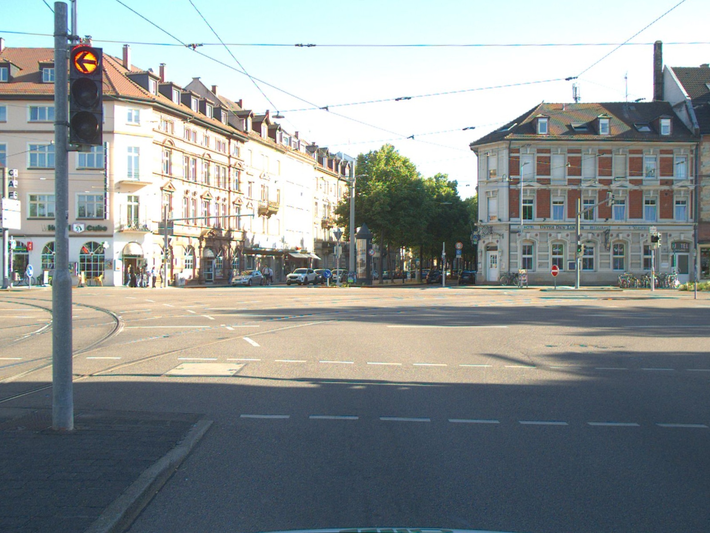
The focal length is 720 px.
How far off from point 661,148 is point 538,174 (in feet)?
33.7

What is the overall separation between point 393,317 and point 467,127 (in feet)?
22.8

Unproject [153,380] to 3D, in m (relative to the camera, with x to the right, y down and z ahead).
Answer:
(-2.41, 1.31, 8.60)

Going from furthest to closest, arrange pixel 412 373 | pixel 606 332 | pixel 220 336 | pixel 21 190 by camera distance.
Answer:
pixel 21 190 > pixel 606 332 > pixel 220 336 > pixel 412 373

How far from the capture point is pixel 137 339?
44.3 feet

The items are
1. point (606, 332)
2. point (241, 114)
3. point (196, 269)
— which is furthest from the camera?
point (241, 114)

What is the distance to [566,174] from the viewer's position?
5789cm

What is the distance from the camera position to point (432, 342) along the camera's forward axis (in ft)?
44.3

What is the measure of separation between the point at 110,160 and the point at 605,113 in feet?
132

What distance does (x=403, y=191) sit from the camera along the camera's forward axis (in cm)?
6779

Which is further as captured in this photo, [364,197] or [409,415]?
[364,197]

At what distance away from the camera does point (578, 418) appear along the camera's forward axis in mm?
7247

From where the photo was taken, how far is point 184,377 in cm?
896

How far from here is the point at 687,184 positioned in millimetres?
57716

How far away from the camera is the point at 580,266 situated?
189 ft

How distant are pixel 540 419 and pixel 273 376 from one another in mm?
3544

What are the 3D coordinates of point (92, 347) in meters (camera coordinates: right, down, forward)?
(-4.40, 1.29, 12.04)

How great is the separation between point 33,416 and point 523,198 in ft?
178

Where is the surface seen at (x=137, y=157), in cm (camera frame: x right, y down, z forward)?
(-1764, -844, 5821)

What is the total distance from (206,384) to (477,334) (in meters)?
7.80

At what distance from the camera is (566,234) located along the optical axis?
57.8 m

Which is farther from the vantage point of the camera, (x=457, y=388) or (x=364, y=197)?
(x=364, y=197)

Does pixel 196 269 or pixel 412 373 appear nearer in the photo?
pixel 412 373
